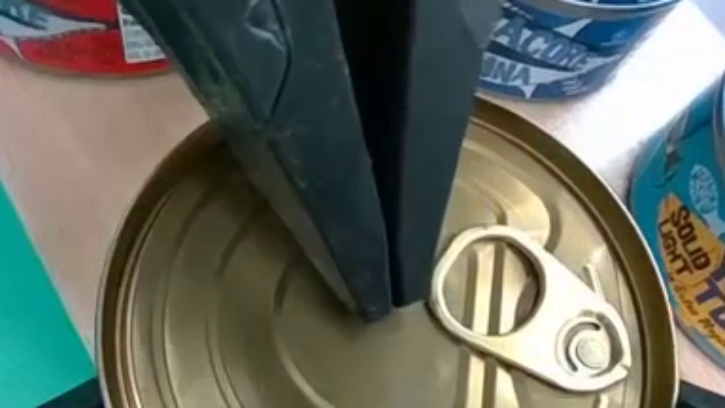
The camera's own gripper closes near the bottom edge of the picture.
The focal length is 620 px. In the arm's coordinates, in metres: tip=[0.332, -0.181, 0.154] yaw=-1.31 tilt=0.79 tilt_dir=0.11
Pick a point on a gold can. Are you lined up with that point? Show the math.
Gold can: at (374, 390)
Where the gripper would land if lowered straight down: (395, 399)
Offset right in the picture ≈ -0.009 m
Offset up in the picture ≈ -0.005 m
Picture right, in the arm's axes = (cos(yaw), sin(yaw)) = (cos(-1.31), sin(-1.31)) = (0.258, -0.966)
Picture up, in the arm's axes = (-sin(yaw), cos(yaw)) = (0.966, 0.258)
Move = offset right × picture right + offset up × picture up = -0.009 × (0.258, -0.966) + (-0.005) × (0.966, 0.258) = (-0.007, 0.007) m
Goal = tip + move = (0.332, -0.181) + (-0.007, 0.007) = (0.325, -0.174) m
Length of the move = √((-0.007)² + 0.007²) = 0.010 m
Lined up (within 0.02 m)? 0.010 < 0.02, so yes
